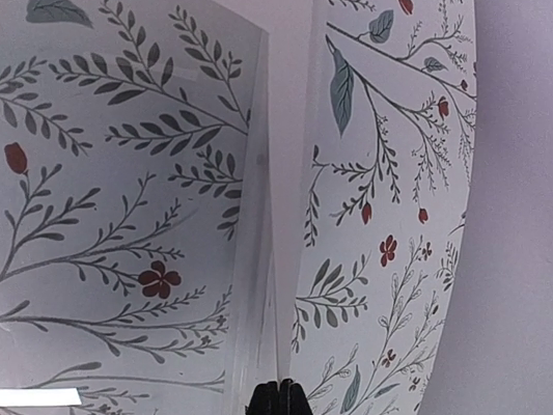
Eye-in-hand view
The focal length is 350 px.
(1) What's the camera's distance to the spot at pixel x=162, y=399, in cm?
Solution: approximately 12.2 centimeters
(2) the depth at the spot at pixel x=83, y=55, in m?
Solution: approximately 0.093 meters
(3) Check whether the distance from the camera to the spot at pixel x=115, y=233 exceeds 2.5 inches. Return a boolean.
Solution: true
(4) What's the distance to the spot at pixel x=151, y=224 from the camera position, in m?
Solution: approximately 0.114 meters
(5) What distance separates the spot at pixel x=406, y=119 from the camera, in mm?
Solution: approximately 189 millimeters
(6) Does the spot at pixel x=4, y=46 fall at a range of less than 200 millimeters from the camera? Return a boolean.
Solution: true
